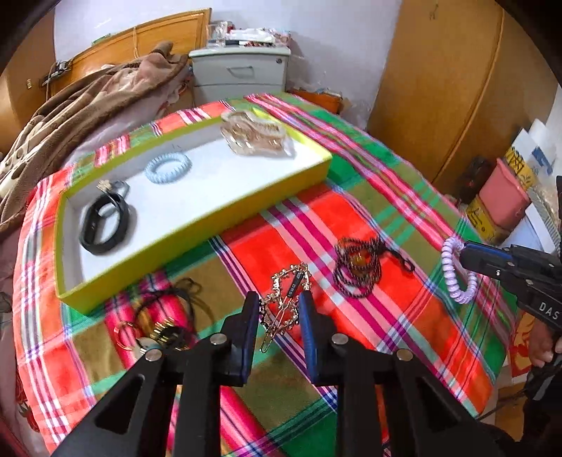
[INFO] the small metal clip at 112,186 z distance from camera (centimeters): 19.1
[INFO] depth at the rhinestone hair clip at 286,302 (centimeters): 12.4
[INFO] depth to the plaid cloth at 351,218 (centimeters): 20.0
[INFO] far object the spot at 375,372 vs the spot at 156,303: spot at 156,303
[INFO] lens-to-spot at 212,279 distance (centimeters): 15.1
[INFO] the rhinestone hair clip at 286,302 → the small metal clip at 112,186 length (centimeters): 23.0
